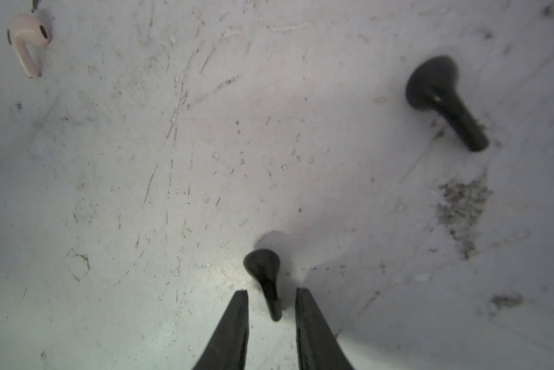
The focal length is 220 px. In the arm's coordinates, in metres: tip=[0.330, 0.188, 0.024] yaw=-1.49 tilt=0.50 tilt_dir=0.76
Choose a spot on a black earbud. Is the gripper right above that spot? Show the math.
Black earbud: at (264, 264)
Spot straight below the gripper: (272, 298)
Error right in the picture: about -0.004 m
Error up in the picture: about 0.014 m
Picture right, in the arm's axes = (cos(yaw), sin(yaw)) = (cos(-1.49), sin(-1.49)) = (0.081, -0.997)
Picture up, in the arm's axes = (-sin(yaw), cos(yaw)) = (0.997, 0.081)
Move = error right * picture right + error up * picture up = -0.004 * (0.081, -0.997) + 0.014 * (0.997, 0.081) = (0.014, 0.005) m
New position = tip + move = (0.330, 0.188) + (0.014, 0.005) = (0.344, 0.193) m
Distance to move = sqrt(0.014^2 + 0.005^2) = 0.015 m
Lined up (within 0.02 m)? 0.015 < 0.02, so yes
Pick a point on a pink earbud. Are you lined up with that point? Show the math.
Pink earbud: at (28, 34)
Spot straight below the gripper: (272, 298)
Error right in the picture: about -0.147 m
Error up in the picture: about 0.124 m
Picture right, in the arm's axes = (cos(yaw), sin(yaw)) = (cos(-1.49), sin(-1.49)) = (0.081, -0.997)
Picture up, in the arm's axes = (-sin(yaw), cos(yaw)) = (0.997, 0.081)
Move = error right * picture right + error up * picture up = -0.147 * (0.081, -0.997) + 0.124 * (0.997, 0.081) = (0.112, 0.157) m
New position = tip + move = (0.330, 0.188) + (0.112, 0.157) = (0.442, 0.345) m
Distance to move = sqrt(0.112^2 + 0.157^2) = 0.193 m
Lined up (within 0.02 m)? 0.193 >= 0.02, so no
